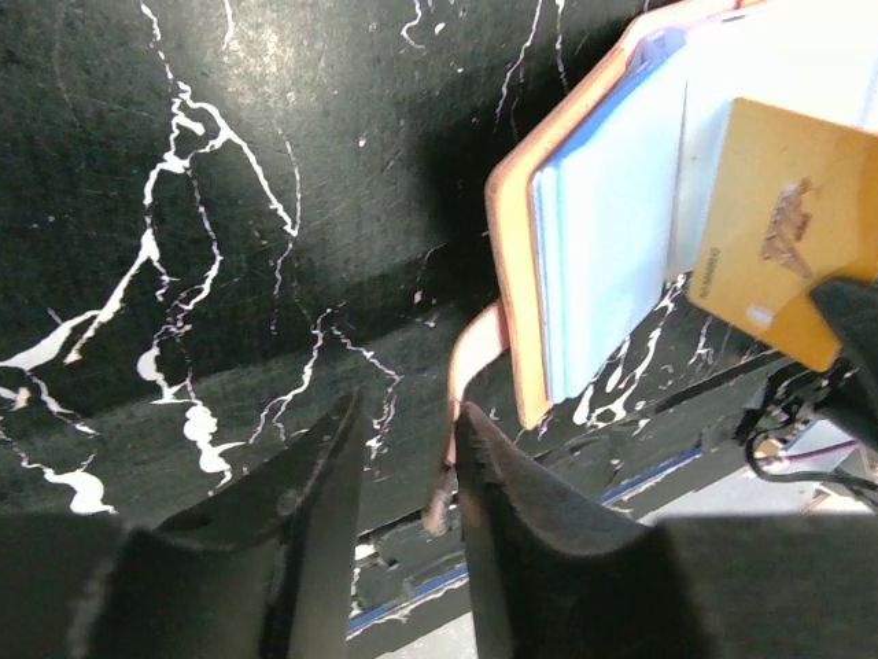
Q: Follow the gripper's pointing line: does it get within 1.8 centimeters of the salmon leather holder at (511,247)?
[a] No
[b] Yes
A: a
Q: how much further does the gripper need to advance to be level with the salmon leather holder
[a] 2.3 centimeters
[b] 4.8 centimeters
A: a
Q: Moving forward 10 centimeters along where it's aimed, does the hand stay short of the thin gold plastic card?
[a] Yes
[b] No
A: b
Q: how much left or right till im lined up with the thin gold plastic card
[a] right: 11.8 centimeters
[b] left: 11.8 centimeters
A: a
